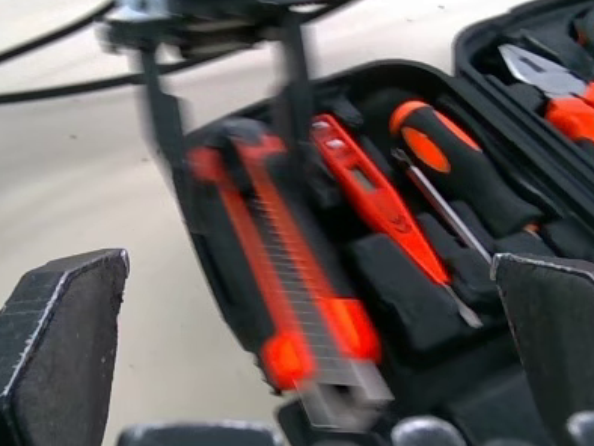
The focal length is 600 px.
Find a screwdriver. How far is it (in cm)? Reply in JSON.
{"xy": [448, 155], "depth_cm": 25.0}
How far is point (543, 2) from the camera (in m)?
0.305
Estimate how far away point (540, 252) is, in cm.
22.0
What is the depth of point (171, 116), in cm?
21.8
